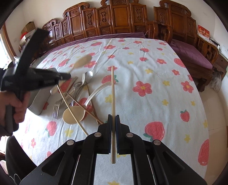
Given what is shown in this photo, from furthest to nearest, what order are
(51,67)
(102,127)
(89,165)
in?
(51,67) > (102,127) > (89,165)

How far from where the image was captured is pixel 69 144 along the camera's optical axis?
6.2 cm

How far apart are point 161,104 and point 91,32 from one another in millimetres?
1367

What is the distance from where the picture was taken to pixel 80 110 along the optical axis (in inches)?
8.32

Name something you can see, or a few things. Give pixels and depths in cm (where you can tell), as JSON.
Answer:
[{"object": "cream ladle", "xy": [79, 112], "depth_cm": 20.8}, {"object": "metal spoon", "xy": [89, 76], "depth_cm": 27.7}, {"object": "whole desk", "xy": [142, 59], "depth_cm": 32.7}, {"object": "fork", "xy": [57, 108], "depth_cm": 22.2}, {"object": "pale chopstick", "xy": [113, 91]}, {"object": "steel tray", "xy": [38, 102], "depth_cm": 22.4}]

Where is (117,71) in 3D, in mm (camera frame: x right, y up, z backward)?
(15, 86, -298)

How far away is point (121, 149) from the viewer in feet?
0.22

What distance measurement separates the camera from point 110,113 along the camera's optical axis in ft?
0.69

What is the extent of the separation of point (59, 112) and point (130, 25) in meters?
1.25

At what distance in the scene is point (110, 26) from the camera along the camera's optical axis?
93.8 centimetres

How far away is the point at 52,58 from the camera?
21.37 inches

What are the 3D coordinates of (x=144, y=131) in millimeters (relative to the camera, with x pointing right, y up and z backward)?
(68, -77, -172)

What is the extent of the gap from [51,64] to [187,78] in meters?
0.76

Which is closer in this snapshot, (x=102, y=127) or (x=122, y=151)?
(x=122, y=151)

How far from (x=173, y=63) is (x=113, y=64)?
265mm

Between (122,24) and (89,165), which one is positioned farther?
(122,24)

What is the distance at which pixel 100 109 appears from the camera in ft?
0.72

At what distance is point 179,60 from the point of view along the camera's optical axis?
313 mm
